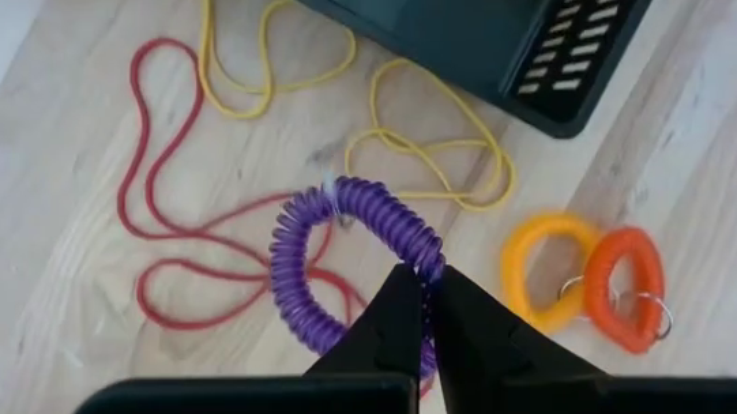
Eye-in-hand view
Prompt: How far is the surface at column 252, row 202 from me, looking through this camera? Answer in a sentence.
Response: I'd say 19.0 centimeters.

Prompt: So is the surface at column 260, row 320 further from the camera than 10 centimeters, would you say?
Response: yes

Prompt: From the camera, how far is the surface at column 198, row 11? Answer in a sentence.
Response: That's 18.2 centimeters.

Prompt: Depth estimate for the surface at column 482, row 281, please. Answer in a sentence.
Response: It's roughly 19.9 centimeters from the lens.

